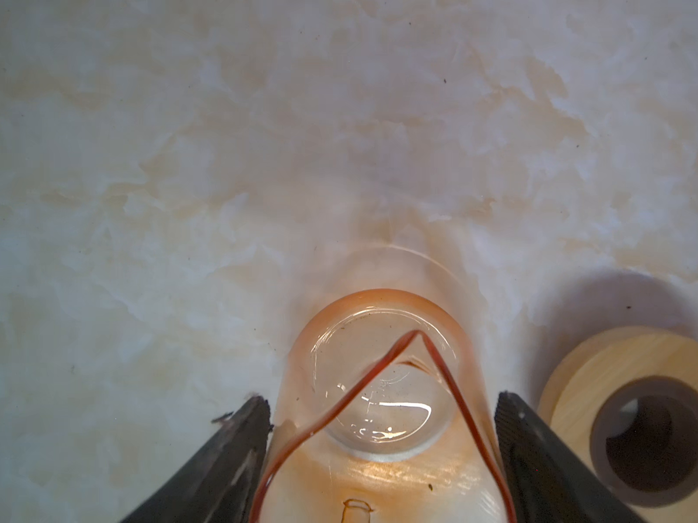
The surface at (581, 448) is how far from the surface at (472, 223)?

11.5 cm

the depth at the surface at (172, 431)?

18.5 cm

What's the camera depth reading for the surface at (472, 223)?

15.2 cm

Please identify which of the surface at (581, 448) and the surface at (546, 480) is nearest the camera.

The surface at (546, 480)

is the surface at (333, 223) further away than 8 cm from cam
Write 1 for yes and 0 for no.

1

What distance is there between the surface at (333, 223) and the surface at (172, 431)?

14.7 cm

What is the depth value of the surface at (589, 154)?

14.1 cm

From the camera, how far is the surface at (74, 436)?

19.3 cm

